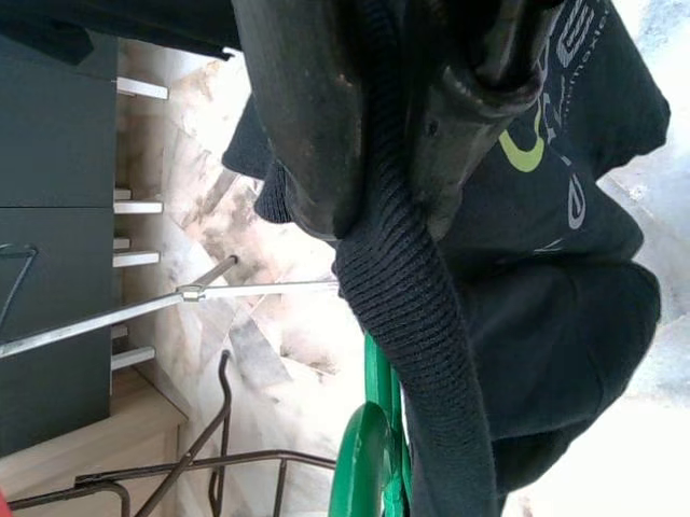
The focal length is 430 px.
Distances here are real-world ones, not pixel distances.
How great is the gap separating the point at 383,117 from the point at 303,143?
0.013m

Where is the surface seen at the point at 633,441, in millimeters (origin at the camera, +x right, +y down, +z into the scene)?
(478, 293, 705)

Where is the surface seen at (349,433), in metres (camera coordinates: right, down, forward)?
(0.001, 0.031, 0.079)

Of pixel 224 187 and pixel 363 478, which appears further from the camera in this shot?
pixel 224 187

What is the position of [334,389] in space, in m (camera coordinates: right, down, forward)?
(-0.029, 0.311, 1.071)

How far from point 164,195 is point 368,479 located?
1570 millimetres

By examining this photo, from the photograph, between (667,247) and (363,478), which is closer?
(363,478)

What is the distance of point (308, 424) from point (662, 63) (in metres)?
1.058

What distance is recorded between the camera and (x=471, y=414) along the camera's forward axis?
82 mm

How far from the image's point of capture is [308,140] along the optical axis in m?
0.060

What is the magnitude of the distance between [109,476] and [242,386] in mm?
475

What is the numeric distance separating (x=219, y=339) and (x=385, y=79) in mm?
1385

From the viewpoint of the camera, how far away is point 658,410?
676 mm

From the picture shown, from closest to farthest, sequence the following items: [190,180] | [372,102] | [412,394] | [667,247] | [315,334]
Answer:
1. [372,102]
2. [412,394]
3. [667,247]
4. [315,334]
5. [190,180]

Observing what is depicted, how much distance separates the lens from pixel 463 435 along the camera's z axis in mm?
85

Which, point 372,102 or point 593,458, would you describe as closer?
point 372,102

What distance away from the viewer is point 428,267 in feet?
0.228

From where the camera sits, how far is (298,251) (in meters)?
1.102

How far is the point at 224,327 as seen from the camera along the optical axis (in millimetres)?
1336

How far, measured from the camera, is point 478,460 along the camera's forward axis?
89mm

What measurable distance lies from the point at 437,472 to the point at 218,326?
1.339 m

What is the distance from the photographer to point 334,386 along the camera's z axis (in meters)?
1.070

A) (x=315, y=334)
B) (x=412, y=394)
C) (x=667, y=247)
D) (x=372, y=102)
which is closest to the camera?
(x=372, y=102)
